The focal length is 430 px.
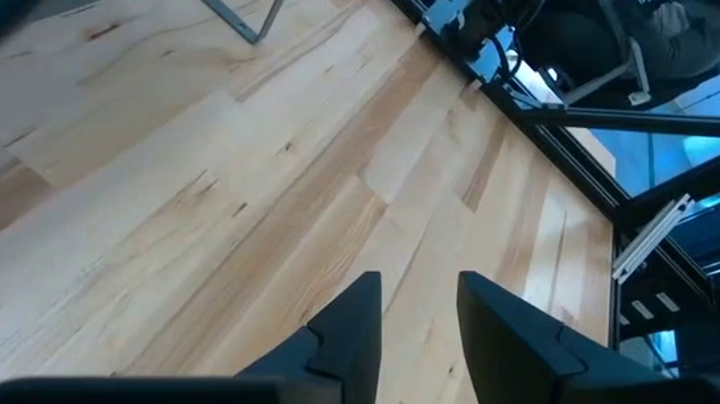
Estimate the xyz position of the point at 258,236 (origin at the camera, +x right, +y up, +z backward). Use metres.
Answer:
(-0.073, -0.026, -0.316)

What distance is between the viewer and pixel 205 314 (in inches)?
10.68

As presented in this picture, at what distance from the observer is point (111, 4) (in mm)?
344

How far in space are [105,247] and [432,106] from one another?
0.379m

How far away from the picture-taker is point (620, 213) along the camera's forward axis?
62.4 centimetres

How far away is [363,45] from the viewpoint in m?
0.499

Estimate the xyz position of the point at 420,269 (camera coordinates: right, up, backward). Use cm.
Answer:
(5.6, -6.2, -38.4)

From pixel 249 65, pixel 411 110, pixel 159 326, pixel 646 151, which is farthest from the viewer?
pixel 646 151

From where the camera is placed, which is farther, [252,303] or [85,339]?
[252,303]

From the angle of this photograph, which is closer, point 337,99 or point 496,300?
point 496,300

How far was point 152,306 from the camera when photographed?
0.258 m

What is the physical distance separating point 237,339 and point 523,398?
239 mm

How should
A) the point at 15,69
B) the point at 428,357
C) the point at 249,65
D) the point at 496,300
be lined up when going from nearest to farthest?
the point at 496,300 → the point at 15,69 → the point at 428,357 → the point at 249,65

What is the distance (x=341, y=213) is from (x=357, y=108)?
5.08 inches

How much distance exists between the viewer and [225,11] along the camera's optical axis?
405mm

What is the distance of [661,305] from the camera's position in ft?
2.188

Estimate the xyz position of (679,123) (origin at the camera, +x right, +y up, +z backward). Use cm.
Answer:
(40.3, 9.9, -51.6)

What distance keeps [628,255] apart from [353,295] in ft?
2.013

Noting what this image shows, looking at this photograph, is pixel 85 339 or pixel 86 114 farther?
pixel 86 114

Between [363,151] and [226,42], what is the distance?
0.507 feet

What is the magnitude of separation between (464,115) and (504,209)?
133 mm

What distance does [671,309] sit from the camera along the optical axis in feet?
2.174

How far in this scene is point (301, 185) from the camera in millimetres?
359
